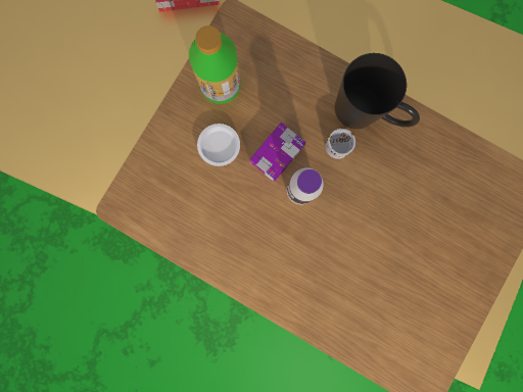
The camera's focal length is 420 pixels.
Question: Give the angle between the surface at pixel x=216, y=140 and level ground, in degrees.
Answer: 0

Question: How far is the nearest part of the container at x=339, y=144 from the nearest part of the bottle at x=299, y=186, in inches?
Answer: 2

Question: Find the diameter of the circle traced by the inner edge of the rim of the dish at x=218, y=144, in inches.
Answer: 2

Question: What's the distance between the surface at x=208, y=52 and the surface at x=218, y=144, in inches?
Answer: 7

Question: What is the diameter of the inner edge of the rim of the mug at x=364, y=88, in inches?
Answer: 3

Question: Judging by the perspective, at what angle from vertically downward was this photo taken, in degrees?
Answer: 5

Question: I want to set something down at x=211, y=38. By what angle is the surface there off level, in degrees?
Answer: 0

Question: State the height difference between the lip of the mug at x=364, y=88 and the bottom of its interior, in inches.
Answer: 4

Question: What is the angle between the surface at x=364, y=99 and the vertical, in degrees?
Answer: 90

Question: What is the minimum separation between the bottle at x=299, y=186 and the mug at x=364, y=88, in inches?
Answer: 4

